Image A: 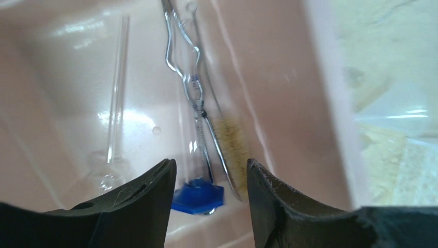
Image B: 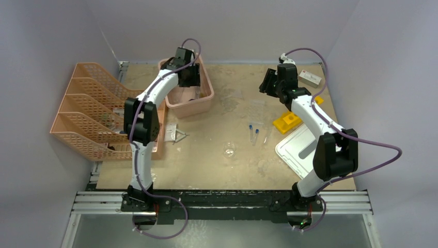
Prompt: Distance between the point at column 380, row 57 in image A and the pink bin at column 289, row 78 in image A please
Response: 11.8 centimeters

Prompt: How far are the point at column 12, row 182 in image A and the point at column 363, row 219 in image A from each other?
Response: 21.2 centimeters

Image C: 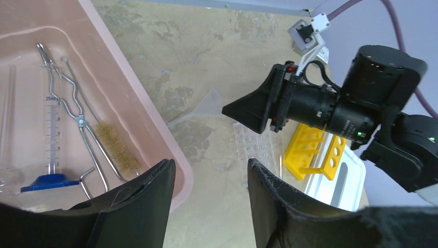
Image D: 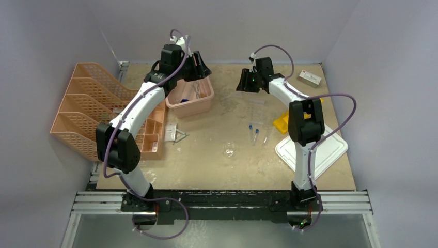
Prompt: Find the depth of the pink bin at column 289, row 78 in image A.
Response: 24.2 centimeters

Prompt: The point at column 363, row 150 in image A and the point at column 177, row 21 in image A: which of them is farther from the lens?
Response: the point at column 363, row 150 in image A

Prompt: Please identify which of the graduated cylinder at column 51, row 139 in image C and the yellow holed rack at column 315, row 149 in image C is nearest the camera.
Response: the graduated cylinder

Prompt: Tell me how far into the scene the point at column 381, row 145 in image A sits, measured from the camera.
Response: 28.4 centimeters

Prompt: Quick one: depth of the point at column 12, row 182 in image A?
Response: 15.7 centimeters

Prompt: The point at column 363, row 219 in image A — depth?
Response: 3.4 centimeters

